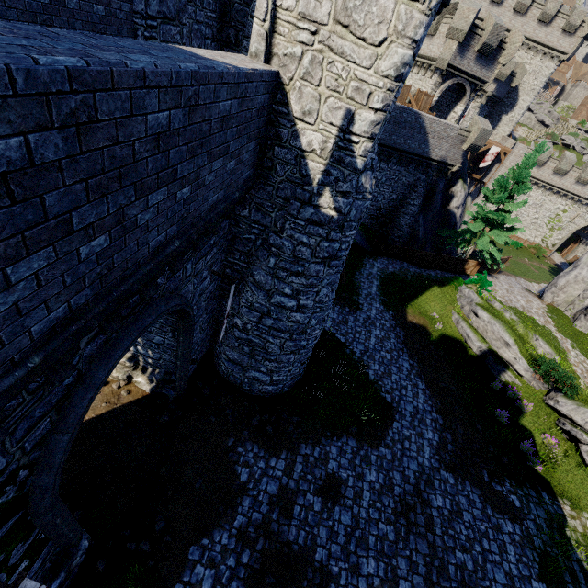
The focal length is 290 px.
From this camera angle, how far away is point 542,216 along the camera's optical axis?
40.2m

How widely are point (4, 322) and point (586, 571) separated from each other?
1892 centimetres

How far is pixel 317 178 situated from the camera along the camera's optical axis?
806 cm

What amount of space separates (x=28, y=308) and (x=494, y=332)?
851 inches

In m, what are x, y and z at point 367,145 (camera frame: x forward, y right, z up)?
(7.43, 1.87, 3.75)

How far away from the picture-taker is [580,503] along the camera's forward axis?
1297 centimetres

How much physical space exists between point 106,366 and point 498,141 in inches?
2107

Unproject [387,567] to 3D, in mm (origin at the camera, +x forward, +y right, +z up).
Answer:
(9594, 3043, -8919)

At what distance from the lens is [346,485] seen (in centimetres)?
1114

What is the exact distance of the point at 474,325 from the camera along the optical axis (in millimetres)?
19953

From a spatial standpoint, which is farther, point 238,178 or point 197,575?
point 197,575

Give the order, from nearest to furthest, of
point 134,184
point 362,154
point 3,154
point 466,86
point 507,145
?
point 3,154 < point 134,184 < point 362,154 < point 466,86 < point 507,145

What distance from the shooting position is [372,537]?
33.2 feet

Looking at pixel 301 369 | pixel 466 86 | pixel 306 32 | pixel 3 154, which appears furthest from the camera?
pixel 466 86

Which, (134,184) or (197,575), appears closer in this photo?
(134,184)

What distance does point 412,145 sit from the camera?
22625mm

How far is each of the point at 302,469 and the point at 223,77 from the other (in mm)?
11994

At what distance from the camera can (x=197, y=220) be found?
567 cm

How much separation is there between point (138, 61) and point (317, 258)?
22.6 ft

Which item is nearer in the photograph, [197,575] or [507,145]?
[197,575]

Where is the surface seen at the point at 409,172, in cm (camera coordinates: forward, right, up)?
(2477, 971, 1025)

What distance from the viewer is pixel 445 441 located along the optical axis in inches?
545

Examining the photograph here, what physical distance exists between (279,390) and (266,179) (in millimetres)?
8706
